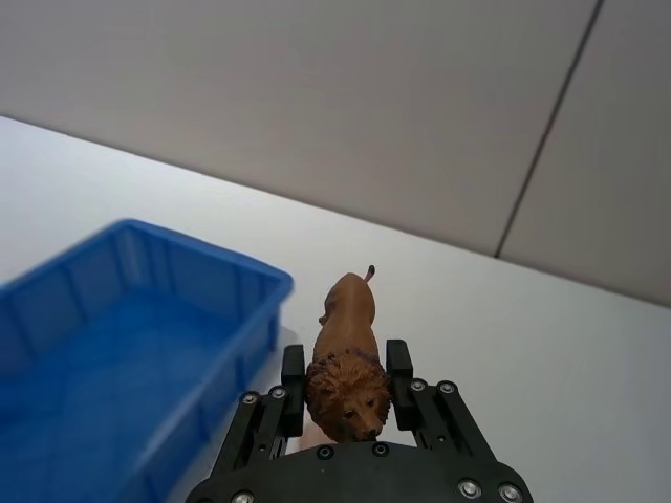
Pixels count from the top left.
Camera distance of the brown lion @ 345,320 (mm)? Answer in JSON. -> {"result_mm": 169}
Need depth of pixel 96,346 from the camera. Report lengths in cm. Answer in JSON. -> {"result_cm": 33.8}
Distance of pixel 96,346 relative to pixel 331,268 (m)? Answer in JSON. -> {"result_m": 0.240}
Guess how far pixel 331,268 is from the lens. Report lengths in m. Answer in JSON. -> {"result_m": 0.468}
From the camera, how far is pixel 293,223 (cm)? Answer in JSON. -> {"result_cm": 53.7}
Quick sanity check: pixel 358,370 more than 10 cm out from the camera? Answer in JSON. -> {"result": true}
